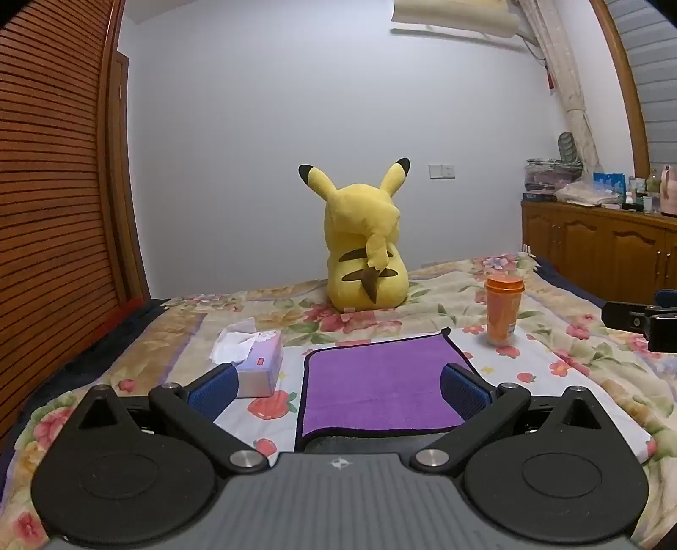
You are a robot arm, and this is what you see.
Question: What's the spatial distance between the point at (273, 224) and the point at (144, 79), in m? A rough figure will do. Number only.
Answer: 1.4

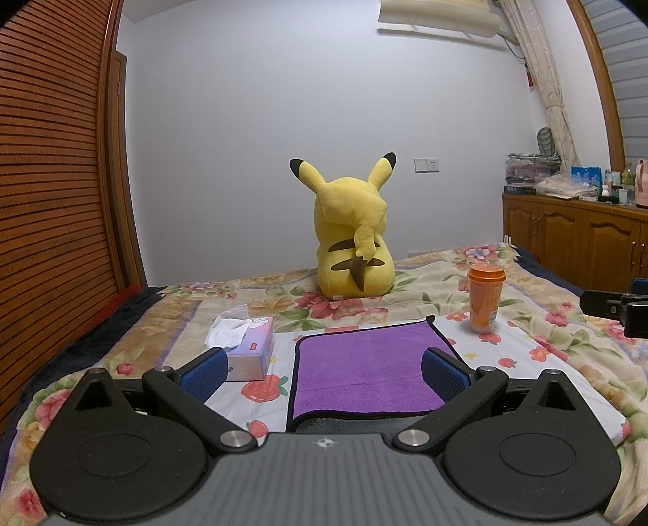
Question: What's the spatial distance between the point at (267, 80) and the point at (389, 219), in m? A rough figure will do. Number only.
Answer: 1.2

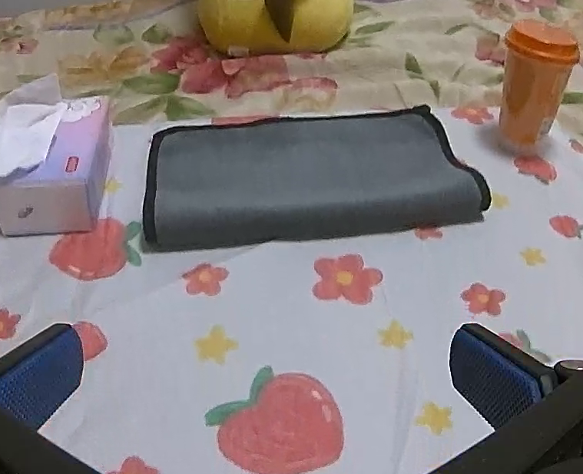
Question: What's the spatial distance between the point at (341, 224) and the point at (266, 98), in m? A rough figure will do. Number only.
Answer: 0.3

